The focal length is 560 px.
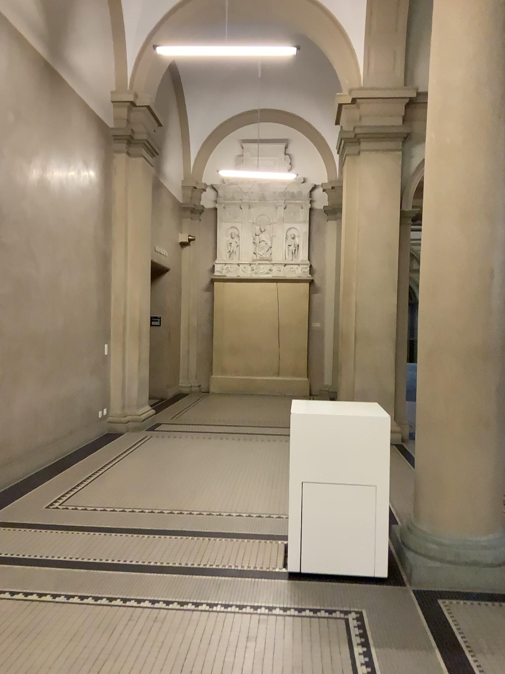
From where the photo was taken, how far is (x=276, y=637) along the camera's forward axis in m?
2.73

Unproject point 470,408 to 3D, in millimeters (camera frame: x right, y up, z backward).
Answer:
(1304, -438, -3361)

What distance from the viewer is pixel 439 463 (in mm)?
3465

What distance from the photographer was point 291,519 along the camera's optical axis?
3.41 m

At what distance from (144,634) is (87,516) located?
1.77 metres

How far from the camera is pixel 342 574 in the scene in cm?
337

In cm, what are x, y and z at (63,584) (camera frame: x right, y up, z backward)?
(-109, -143, -322)

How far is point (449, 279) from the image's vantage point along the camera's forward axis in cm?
341

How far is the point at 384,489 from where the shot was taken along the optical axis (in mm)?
3367

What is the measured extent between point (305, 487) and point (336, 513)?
248 millimetres

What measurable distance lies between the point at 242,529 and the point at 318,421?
1.28m

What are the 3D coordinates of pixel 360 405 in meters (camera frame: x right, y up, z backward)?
(0.68, -0.45, -3.56)

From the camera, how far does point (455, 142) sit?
3.38m

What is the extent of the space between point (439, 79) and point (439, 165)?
0.55m

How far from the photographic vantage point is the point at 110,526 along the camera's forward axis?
4129 millimetres

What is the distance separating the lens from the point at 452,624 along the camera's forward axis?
9.41ft

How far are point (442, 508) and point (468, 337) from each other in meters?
1.07
